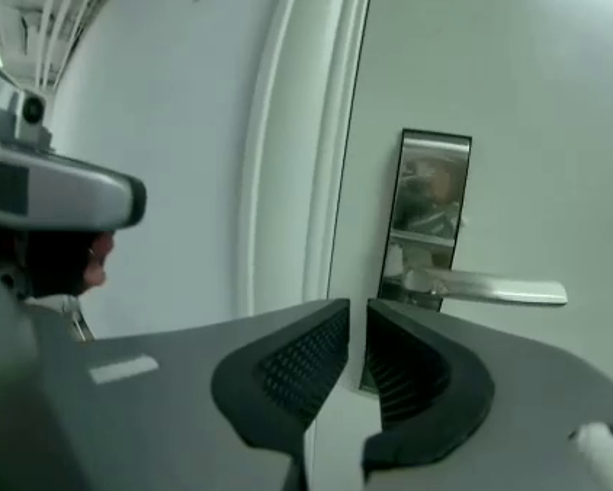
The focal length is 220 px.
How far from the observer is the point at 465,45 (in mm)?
120

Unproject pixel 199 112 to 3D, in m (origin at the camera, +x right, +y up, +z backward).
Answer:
(-0.180, 0.198, -0.304)

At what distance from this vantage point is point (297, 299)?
0.920ft

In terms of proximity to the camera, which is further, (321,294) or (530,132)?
(321,294)

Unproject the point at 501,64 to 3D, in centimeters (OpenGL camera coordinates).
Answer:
(18.2, 16.7, -10.9)

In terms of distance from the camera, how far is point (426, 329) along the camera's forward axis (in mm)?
75

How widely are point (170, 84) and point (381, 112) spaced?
417mm

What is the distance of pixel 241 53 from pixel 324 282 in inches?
13.17

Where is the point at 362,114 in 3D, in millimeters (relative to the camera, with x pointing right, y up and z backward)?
(54, 134, -193)

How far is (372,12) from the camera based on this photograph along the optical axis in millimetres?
151

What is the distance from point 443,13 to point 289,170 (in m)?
0.248

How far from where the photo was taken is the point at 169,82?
340 millimetres

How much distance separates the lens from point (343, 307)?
0.106 metres

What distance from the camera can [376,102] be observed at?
7.19 inches

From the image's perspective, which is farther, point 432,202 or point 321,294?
point 321,294

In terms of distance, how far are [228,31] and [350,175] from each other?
0.315 metres

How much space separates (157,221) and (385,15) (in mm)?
512

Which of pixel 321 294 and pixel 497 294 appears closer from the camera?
pixel 497 294

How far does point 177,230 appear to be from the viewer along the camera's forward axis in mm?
386

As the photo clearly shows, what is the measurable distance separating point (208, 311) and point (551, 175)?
0.504 m

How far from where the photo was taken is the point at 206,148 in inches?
12.07
